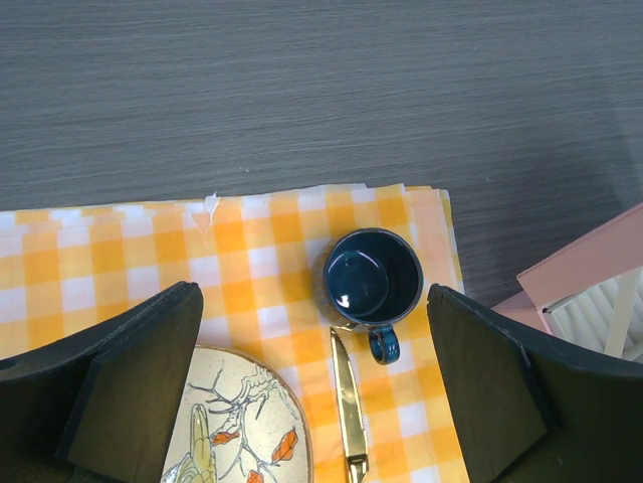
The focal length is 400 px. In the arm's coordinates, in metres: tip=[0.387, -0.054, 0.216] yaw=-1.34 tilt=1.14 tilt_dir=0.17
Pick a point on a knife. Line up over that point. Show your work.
Knife: pixel (354, 435)
Where the gripper would land: (283, 323)
Offset right in the image ≈ 0.059 m
Offset up in the image ≈ -0.089 m
Image right, in the arm's axes = (cos(yaw), sin(yaw)) = (cos(-1.34), sin(-1.34)) = (0.229, -0.973)
Image up, in the arm's axes = (-sin(yaw), cos(yaw)) = (0.973, 0.229)
Move = offset right × image right + offset up × image up = 0.059 × (0.229, -0.973) + (-0.089) × (0.973, 0.229) = (-0.073, -0.078) m
New position = tip + move = (0.387, -0.054) + (-0.073, -0.078) = (0.314, -0.132) m
Distance to move = √((-0.073)² + (-0.078)²) = 0.107 m
Lined up already (within 0.02 m)? 0.107 ≥ 0.02, so no
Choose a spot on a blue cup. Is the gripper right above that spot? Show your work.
Blue cup: pixel (369, 289)
Where the gripper would land: (283, 323)
Offset right in the image ≈ 0.074 m
Offset up in the image ≈ 0.030 m
Image right, in the arm's axes = (cos(yaw), sin(yaw)) = (cos(-1.34), sin(-1.34)) = (0.229, -0.973)
Image up, in the arm's axes = (-sin(yaw), cos(yaw)) = (0.973, 0.229)
Move = offset right × image right + offset up × image up = 0.074 × (0.229, -0.973) + 0.030 × (0.973, 0.229) = (0.046, -0.065) m
New position = tip + move = (0.387, -0.054) + (0.046, -0.065) = (0.433, -0.119) m
Distance to move = √(0.046² + (-0.065)²) = 0.080 m
Lined up (within 0.02 m)? 0.080 ≥ 0.02, so no
